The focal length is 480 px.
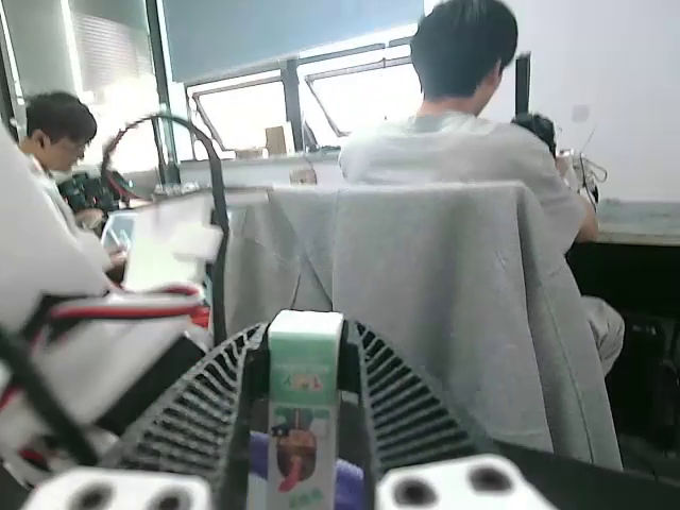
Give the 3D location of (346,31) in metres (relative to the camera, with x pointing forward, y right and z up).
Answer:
(2.141, 0.055, 0.972)

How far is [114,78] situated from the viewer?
2717 mm

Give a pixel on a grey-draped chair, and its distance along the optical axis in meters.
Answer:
[425, 299], 0.573 meters

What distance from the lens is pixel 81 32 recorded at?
2.589 meters

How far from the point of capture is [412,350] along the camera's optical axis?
1.930ft

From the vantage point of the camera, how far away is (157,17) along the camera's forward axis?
2752 mm

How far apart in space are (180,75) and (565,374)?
2.783 meters

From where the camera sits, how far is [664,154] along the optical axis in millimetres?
1496

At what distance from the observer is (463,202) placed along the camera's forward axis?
539mm

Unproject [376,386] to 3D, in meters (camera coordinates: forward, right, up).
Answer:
(0.102, 0.009, -0.029)

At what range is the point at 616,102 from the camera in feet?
5.110

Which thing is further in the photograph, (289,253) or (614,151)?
(614,151)

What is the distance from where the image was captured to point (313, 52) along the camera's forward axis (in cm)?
225.1

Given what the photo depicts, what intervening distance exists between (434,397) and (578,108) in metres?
1.804

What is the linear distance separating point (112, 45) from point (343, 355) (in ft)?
10.147

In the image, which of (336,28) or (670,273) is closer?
(670,273)

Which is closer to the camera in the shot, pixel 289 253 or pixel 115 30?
pixel 289 253

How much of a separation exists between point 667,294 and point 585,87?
2.660 ft
